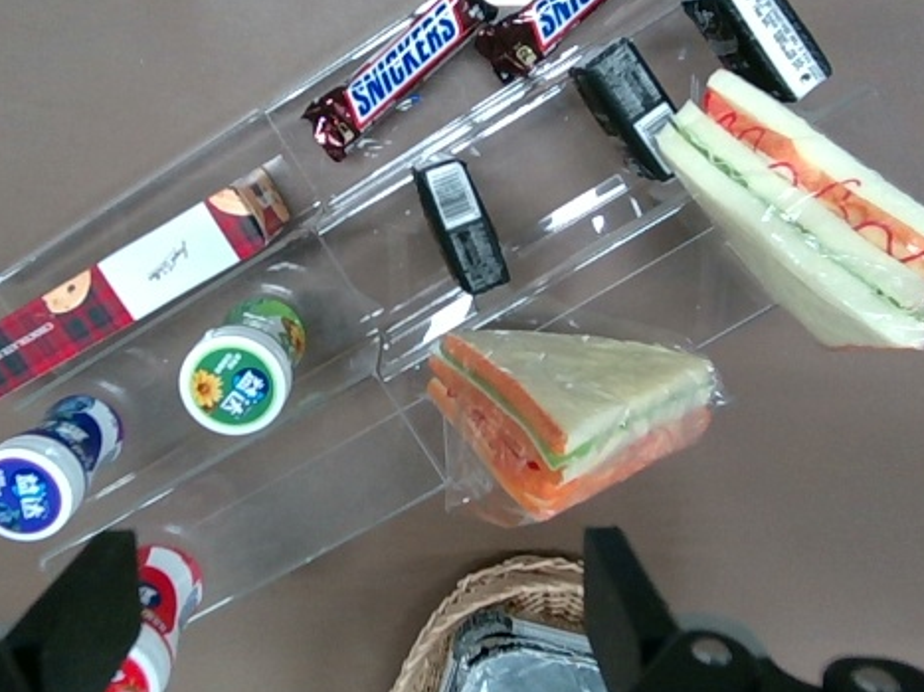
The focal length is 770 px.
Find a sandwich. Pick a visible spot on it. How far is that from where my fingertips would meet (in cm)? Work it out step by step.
Where the fingertips would meet: at (368, 535), depth ≈ 15.5 cm
Sandwich: at (863, 263), depth ≈ 30.4 cm
Forward = object depth - fingertip depth = 30.4 - 15.5 = 14.9 cm
Right of the fingertips ≈ 18.9 cm
Down from the fingertips ≈ -5.7 cm
Straight-line distance = √(forward² + right² + down²) = √(14.9² + 18.9² + (-5.7)²) = 24.7 cm
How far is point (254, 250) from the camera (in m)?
0.436
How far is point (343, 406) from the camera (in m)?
0.564
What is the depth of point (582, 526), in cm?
58.5
